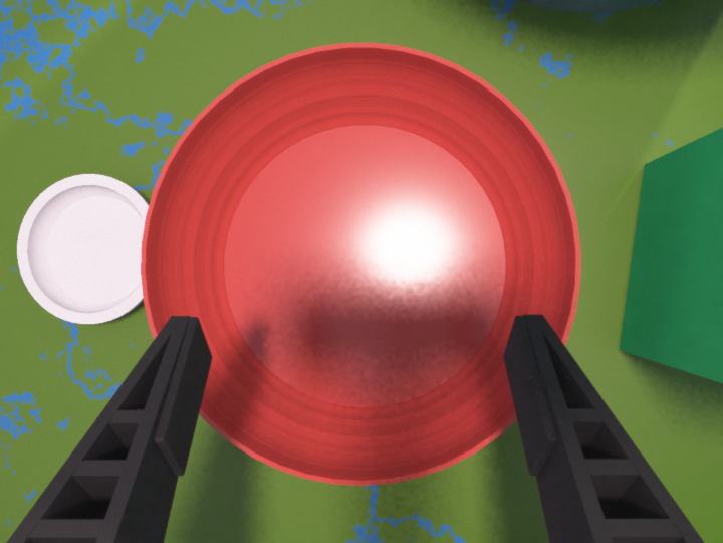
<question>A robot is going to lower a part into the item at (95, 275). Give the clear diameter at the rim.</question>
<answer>51 millimeters</answer>
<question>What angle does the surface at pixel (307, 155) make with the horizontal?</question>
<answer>0 deg</answer>
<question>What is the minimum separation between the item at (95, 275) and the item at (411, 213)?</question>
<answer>17 millimeters</answer>
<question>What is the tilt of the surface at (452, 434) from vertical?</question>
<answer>20 deg</answer>
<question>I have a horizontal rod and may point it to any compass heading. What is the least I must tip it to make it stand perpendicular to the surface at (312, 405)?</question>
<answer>37 deg</answer>
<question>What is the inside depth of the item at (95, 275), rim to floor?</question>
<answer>7 millimeters</answer>
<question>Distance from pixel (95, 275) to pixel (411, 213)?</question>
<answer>130 millimeters</answer>
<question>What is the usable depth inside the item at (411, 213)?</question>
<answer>35 millimeters</answer>
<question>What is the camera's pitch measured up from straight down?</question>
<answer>5 deg</answer>
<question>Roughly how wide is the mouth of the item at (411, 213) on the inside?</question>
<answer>139 millimeters</answer>
